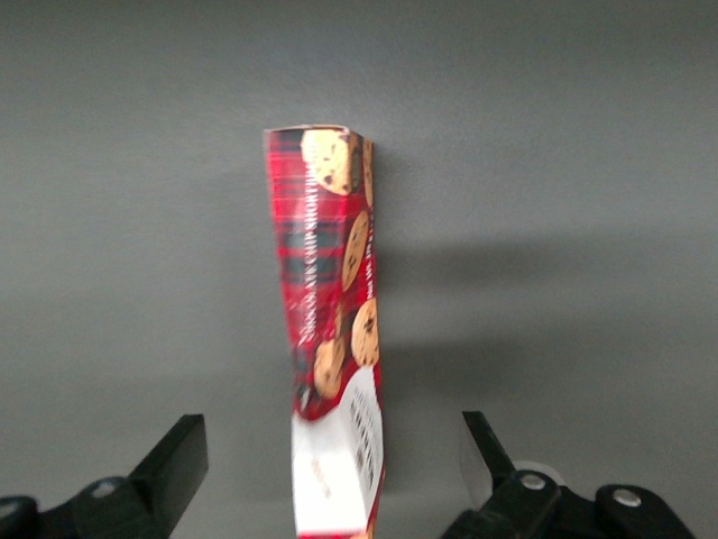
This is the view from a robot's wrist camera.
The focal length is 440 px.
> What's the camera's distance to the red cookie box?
approximately 202 mm
